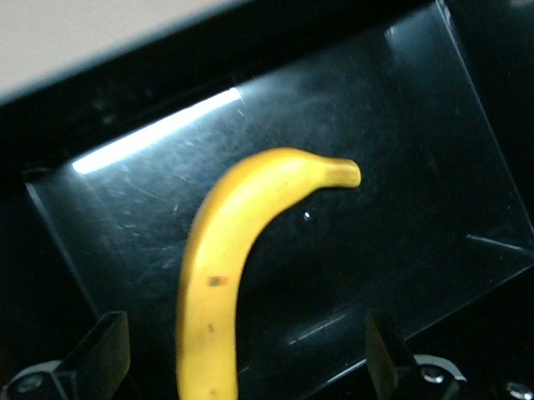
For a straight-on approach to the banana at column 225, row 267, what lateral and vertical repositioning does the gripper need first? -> left by 0.7 in, up by 0.0 in
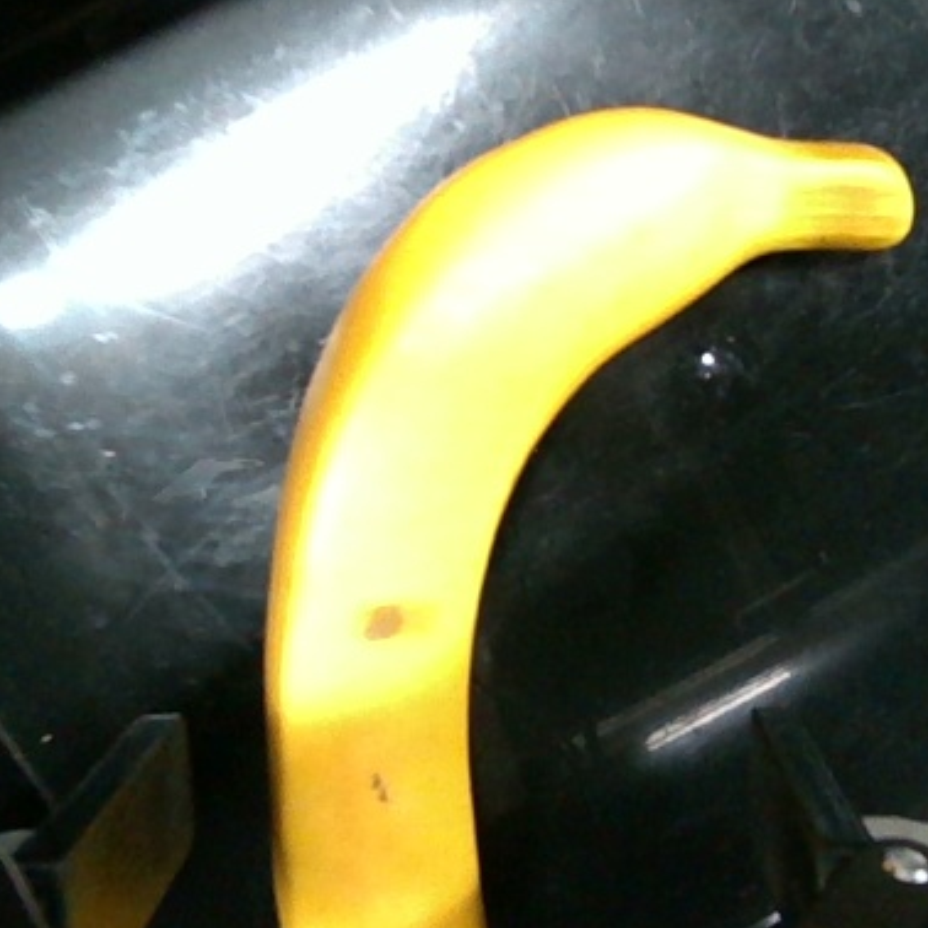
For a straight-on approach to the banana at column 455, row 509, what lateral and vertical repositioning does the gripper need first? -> left by 0.1 in, up by 1.7 in
